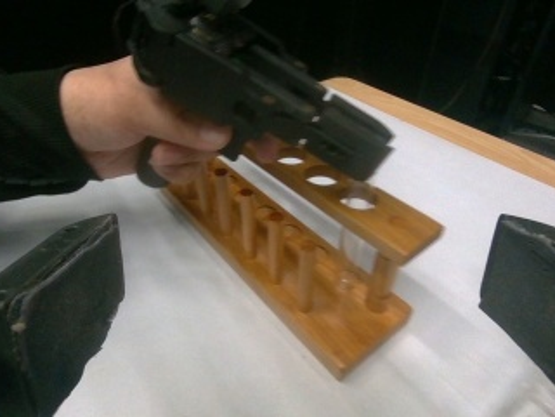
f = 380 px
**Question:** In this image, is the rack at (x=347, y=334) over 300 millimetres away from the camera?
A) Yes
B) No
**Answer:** B

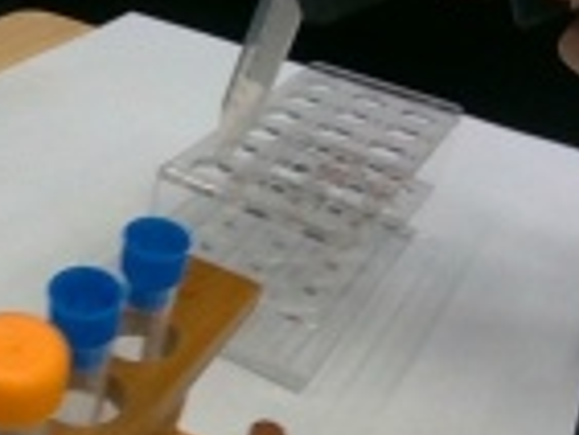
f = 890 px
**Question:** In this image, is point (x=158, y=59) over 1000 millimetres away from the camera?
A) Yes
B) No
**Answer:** B

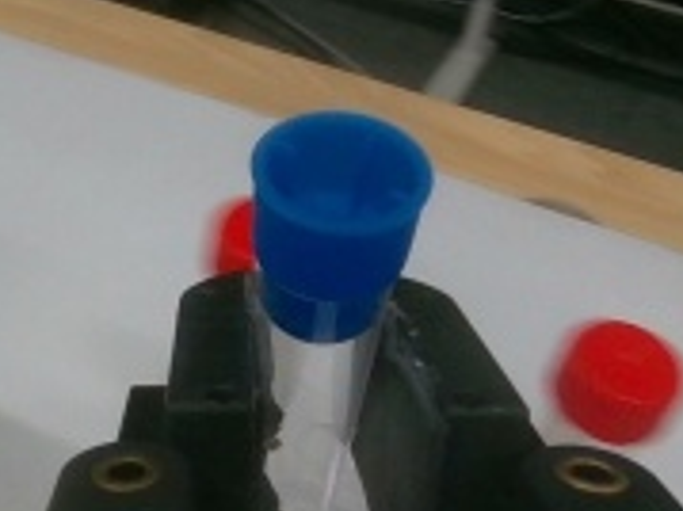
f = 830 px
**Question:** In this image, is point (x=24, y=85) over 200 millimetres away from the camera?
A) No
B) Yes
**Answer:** B

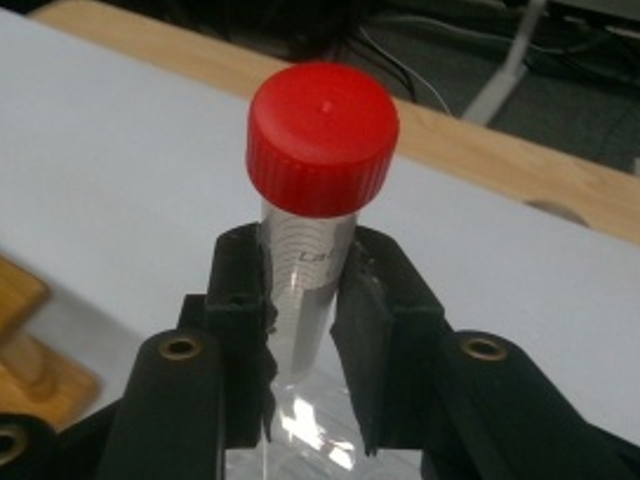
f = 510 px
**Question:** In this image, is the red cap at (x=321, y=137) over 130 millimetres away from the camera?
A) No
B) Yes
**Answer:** A

